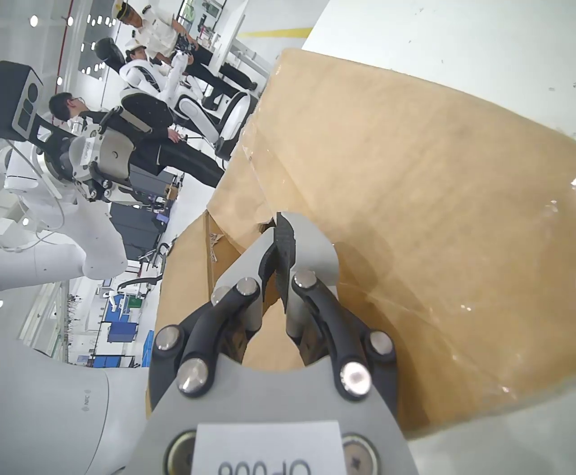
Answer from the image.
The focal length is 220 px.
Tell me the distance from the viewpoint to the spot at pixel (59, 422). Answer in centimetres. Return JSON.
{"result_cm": 31.5}
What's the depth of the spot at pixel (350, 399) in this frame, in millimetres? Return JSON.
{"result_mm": 52}
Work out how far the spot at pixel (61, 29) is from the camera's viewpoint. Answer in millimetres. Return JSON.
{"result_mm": 4235}
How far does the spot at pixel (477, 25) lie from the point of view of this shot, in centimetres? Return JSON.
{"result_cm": 20.4}
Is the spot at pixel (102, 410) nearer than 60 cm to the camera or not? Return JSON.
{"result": true}
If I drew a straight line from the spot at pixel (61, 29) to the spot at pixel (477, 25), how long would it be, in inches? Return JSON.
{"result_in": 311.3}
